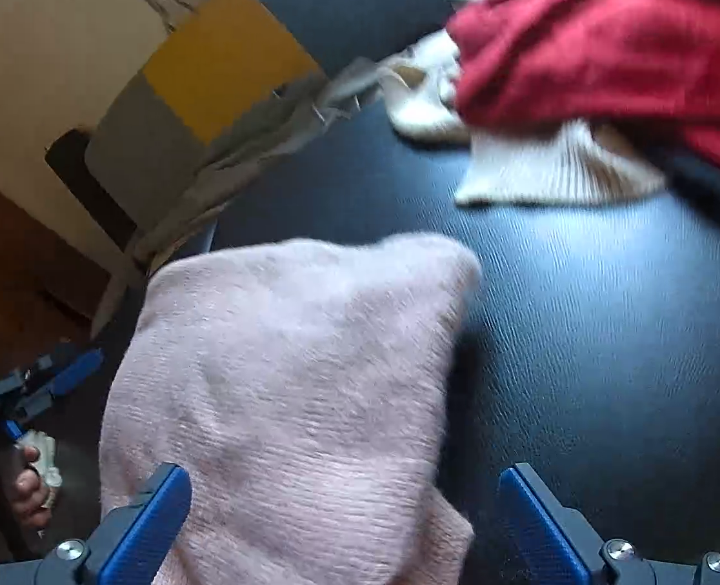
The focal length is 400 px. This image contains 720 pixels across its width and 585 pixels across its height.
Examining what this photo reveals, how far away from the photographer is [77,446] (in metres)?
0.47

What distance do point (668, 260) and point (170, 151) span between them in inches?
45.73

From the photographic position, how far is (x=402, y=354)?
0.507 feet

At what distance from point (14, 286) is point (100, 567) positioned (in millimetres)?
1596

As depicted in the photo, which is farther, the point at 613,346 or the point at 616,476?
the point at 613,346

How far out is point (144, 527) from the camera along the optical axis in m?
0.07

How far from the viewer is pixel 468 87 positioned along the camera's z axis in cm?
27.9

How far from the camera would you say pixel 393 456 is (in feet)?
0.44

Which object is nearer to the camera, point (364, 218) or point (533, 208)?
point (533, 208)

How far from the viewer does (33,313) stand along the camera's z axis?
1.09m

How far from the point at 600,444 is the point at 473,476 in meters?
0.06

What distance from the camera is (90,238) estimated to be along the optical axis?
1.42 meters

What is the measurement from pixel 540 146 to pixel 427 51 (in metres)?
0.62

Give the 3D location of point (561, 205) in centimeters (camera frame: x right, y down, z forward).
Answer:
(11.5, -5.3, 20.4)

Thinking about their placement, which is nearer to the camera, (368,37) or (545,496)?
(545,496)

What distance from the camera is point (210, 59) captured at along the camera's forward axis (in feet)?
2.83

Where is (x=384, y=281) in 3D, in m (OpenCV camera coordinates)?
(0.011, -0.005, 0.182)
